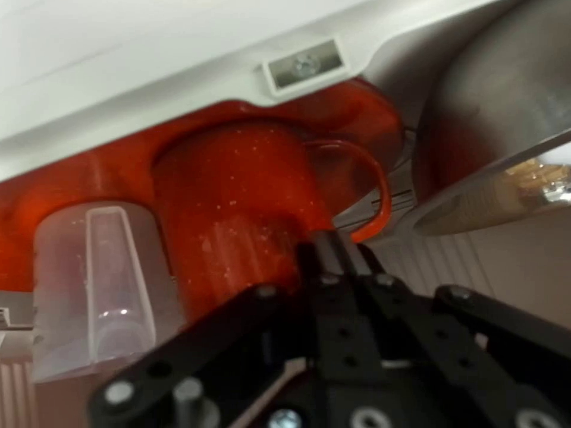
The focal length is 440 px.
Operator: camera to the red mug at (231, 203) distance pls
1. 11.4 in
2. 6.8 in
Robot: 2. 6.8 in
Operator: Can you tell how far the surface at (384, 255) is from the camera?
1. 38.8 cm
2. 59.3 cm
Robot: 1. 38.8 cm
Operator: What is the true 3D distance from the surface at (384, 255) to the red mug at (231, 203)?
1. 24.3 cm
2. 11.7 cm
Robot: 1. 24.3 cm
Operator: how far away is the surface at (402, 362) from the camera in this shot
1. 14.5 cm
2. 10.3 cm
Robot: 2. 10.3 cm
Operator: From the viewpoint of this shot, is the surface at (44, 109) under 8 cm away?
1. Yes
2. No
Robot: 2. No
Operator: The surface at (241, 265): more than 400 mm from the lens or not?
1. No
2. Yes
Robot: 1. No
